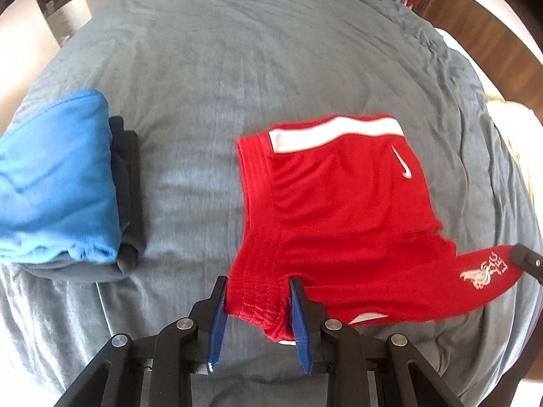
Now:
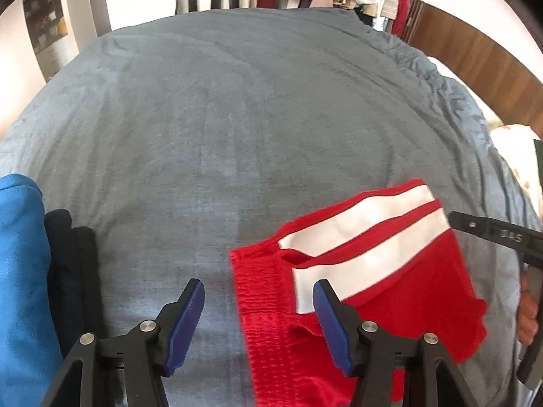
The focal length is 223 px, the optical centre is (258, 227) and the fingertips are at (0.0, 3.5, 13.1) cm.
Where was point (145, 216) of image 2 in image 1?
[178, 121]
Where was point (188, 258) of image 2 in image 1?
[208, 144]
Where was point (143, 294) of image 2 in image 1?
[174, 168]
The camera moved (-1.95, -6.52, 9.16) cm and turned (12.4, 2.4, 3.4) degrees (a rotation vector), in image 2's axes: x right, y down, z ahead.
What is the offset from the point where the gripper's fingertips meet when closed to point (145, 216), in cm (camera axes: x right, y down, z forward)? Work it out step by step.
Same point in image 1: (178, 121)
Lens distortion: too large to triangulate
Estimated depth: about 19.1 cm
Right of the camera: about -10.6 cm
Down from the camera: about -1.1 cm
Offset = (right, down, depth) - fingertips = (-10.6, -1.1, 19.1) - (0.0, 3.5, 13.1) = (-10.6, -4.6, 6.0) cm
Between the fingers? no
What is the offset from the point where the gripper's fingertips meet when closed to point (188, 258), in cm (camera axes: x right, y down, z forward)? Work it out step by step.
Same point in image 1: (208, 144)
Lens distortion: too large to triangulate
Estimated depth: about 17.8 cm
Right of the camera: about -5.8 cm
Down from the camera: about 2.6 cm
Offset = (right, down, depth) - fingertips = (-5.8, 2.6, 17.8) - (0.0, 3.5, 13.1) = (-5.8, -0.9, 4.7) cm
Between the fingers? no
